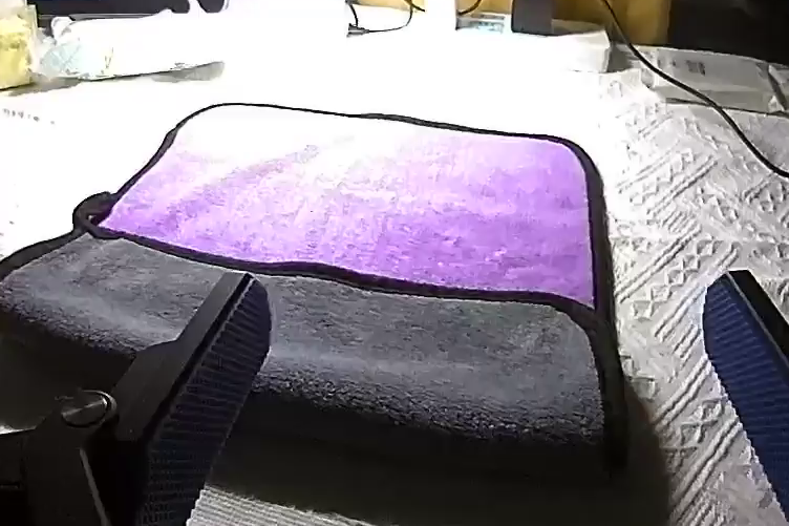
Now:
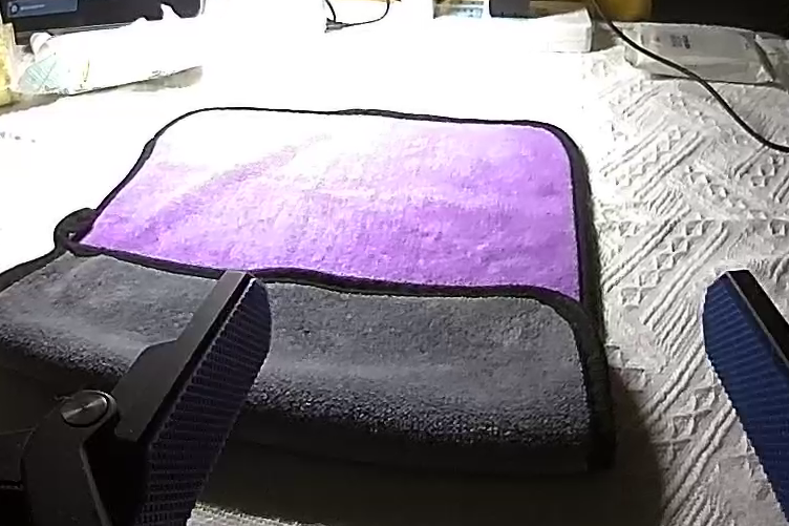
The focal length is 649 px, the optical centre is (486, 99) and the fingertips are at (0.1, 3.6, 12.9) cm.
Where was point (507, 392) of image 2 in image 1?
[525, 392]
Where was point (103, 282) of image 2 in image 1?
[123, 265]
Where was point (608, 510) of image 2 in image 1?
[621, 514]
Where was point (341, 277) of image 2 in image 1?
[362, 274]
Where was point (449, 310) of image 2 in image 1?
[468, 312]
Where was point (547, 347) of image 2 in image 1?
[564, 352]
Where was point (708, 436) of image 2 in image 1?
[714, 445]
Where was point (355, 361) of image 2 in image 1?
[377, 356]
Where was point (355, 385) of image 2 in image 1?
[377, 379]
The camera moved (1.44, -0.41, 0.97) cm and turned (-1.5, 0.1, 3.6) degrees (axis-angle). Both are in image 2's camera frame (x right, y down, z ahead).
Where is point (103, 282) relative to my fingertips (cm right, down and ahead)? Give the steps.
Match in image 1: (123, 265)
Lens distortion: too large to triangulate
Depth ≈ 28.7 cm
Right of the camera ≈ -20.1 cm
Down from the camera ≈ 9.6 cm
Offset = (right, down, depth) - fingertips = (-20.1, 9.6, 28.7) - (0.1, 3.6, 12.9) = (-20.2, 6.0, 15.8) cm
If I closed now, would that point be between the fingertips? no
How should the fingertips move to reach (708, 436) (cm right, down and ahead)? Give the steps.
Match in image 1: (714, 445)
Lens distortion: too large to triangulate
Depth ≈ 23.4 cm
Right of the camera ≈ 9.3 cm
Down from the camera ≈ 14.1 cm
Offset = (right, down, depth) - fingertips = (9.3, 14.1, 23.4) - (0.1, 3.6, 12.9) = (9.2, 10.5, 10.5) cm
If I closed now, would that point be between the fingertips? no
